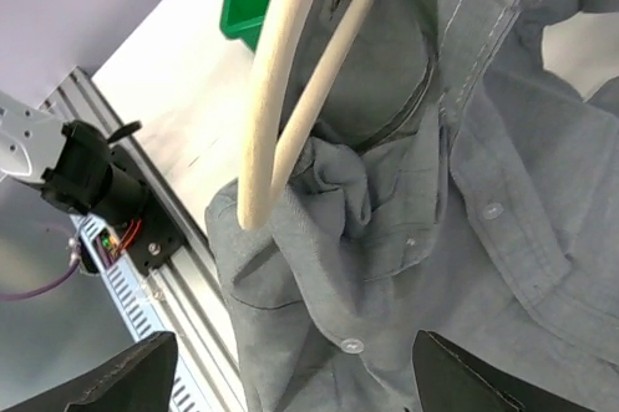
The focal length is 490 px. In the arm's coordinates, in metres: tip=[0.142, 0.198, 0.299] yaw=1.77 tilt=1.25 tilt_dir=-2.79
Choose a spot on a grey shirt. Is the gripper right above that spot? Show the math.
Grey shirt: pixel (547, 259)
Where the gripper would land: (444, 405)
Offset right in the picture ≈ 0.089 m
Offset up in the picture ≈ 0.090 m
Picture right, in the arm's axes = (cos(yaw), sin(yaw)) = (cos(1.77), sin(1.77)) = (-0.198, 0.980)
Picture up, in the arm's axes = (-sin(yaw), cos(yaw)) = (-0.980, -0.198)
Move = offset right × picture right + offset up × picture up = 0.089 × (-0.198, 0.980) + 0.090 × (-0.980, -0.198) = (-0.106, 0.069) m
Target = tip + move = (0.142, 0.198) + (-0.106, 0.069) = (0.036, 0.267) m
Distance to move = √((-0.106)² + 0.069²) = 0.126 m
Lined up (within 0.02 m)? 0.126 ≥ 0.02, so no
